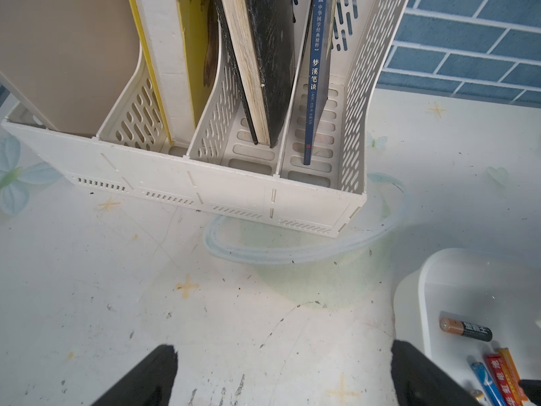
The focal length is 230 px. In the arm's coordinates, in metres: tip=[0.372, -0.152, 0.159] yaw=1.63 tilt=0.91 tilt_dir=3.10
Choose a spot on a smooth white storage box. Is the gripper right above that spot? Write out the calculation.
Smooth white storage box: pixel (230, 176)
Spot straight below the gripper: (264, 336)
Error right in the picture ≈ -0.040 m
Error up in the picture ≈ 0.125 m
Picture right, in the arm's axes = (cos(yaw), sin(yaw)) = (cos(1.63), sin(1.63)) = (-0.059, 0.998)
Picture up, in the arm's axes = (-sin(yaw), cos(yaw)) = (-0.998, -0.059)
Move = error right × picture right + error up × picture up = -0.040 × (-0.059, 0.998) + 0.125 × (-0.998, -0.059) = (-0.122, -0.047) m
New position = tip + move = (0.372, -0.152) + (-0.122, -0.047) = (0.250, -0.199) m
Distance to move = √((-0.122)² + (-0.047)²) = 0.131 m
Lined up (within 0.02 m)? 0.131 ≥ 0.02, so no
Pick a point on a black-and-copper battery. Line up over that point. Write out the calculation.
Black-and-copper battery: pixel (453, 326)
Spot straight below the gripper: (264, 336)
Error right in the picture ≈ 0.198 m
Error up in the picture ≈ 0.008 m
Picture right, in the arm's axes = (cos(yaw), sin(yaw)) = (cos(1.63), sin(1.63)) = (-0.059, 0.998)
Picture up, in the arm's axes = (-sin(yaw), cos(yaw)) = (-0.998, -0.059)
Move = error right × picture right + error up × picture up = 0.198 × (-0.059, 0.998) + 0.008 × (-0.998, -0.059) = (-0.020, 0.197) m
New position = tip + move = (0.372, -0.152) + (-0.020, 0.197) = (0.352, 0.045) m
Distance to move = √((-0.020)² + 0.197²) = 0.198 m
Lined up to begin with (within 0.02 m)? 0.198 ≥ 0.02, so no
